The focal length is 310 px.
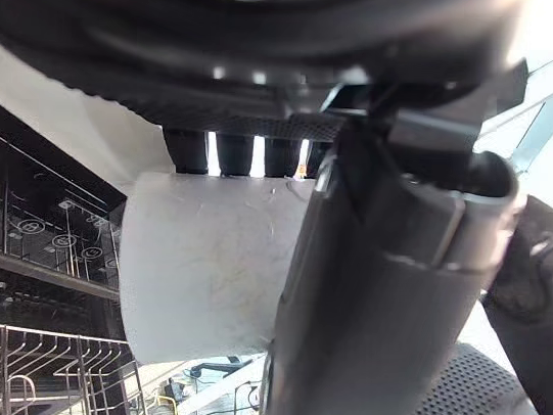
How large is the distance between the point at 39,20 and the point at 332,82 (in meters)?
0.047

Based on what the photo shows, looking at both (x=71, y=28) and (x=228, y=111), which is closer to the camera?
(x=71, y=28)

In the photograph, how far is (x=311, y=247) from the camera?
0.224 ft

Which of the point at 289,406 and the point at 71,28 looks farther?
the point at 289,406

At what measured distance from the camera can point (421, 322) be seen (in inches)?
2.37

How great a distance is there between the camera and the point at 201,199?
3.63 inches

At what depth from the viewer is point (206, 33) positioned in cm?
4.8

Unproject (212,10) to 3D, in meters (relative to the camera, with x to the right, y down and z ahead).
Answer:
(-0.010, -0.029, 0.046)

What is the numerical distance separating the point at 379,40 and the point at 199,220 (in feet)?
0.209

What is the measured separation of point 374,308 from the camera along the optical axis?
0.198 feet

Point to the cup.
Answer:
(205, 271)

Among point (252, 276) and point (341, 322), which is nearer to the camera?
point (341, 322)

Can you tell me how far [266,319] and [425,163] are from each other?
0.195ft

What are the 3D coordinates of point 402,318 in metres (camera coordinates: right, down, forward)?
(0.025, 0.022, 0.060)

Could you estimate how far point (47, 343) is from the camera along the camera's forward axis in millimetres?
401

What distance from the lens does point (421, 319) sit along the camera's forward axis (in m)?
0.060

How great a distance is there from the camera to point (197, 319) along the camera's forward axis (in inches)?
3.45
